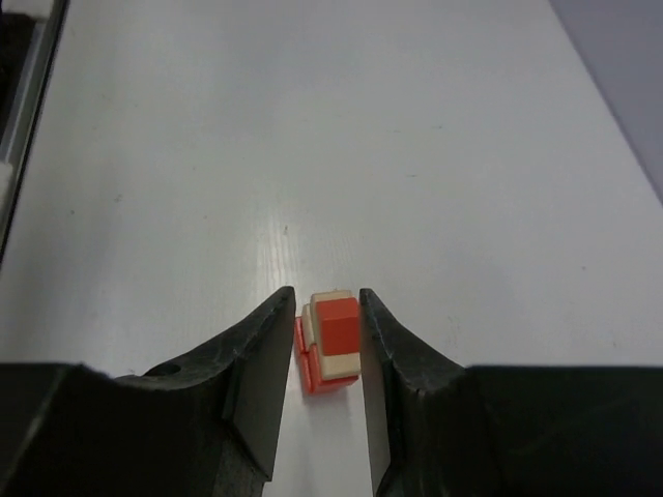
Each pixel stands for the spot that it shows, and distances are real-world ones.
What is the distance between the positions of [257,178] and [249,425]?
1.179 feet

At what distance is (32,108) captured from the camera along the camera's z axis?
40.4 centimetres

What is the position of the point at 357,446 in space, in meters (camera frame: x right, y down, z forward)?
(0.013, 0.157, 0.316)

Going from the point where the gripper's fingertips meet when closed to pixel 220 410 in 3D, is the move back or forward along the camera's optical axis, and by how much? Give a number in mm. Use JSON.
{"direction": "back", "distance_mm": 90}

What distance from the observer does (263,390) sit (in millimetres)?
90

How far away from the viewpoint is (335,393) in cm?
33.2

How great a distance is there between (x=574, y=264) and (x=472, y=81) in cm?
27.4

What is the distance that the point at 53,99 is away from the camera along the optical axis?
41.9cm

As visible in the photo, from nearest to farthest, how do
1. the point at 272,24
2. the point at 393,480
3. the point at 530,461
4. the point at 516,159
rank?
the point at 530,461 → the point at 393,480 → the point at 516,159 → the point at 272,24

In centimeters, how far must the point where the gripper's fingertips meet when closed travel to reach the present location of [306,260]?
23.4

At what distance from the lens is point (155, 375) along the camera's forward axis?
7.1 centimetres

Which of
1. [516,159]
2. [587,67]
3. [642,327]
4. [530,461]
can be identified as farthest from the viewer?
[587,67]

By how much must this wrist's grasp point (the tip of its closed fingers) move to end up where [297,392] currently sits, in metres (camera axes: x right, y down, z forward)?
(-0.029, 0.100, 0.178)

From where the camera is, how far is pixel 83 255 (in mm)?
350

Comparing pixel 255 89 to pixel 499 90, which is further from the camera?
pixel 499 90

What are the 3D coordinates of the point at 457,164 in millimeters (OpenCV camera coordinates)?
(134, -94, 466)

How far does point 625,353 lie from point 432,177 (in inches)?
10.19

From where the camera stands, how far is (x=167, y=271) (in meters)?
0.36

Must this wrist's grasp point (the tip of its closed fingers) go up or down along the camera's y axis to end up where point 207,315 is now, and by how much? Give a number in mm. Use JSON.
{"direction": "down", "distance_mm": 40}

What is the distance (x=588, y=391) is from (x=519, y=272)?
41.4 centimetres

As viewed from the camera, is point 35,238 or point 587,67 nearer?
point 35,238

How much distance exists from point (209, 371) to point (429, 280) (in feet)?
1.11

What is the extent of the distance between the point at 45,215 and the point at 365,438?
0.34 metres

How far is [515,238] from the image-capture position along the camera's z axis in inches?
16.99

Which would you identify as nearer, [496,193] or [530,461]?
[530,461]

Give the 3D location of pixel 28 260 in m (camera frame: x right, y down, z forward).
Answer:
(-0.265, 0.013, 0.340)

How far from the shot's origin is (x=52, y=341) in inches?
12.42
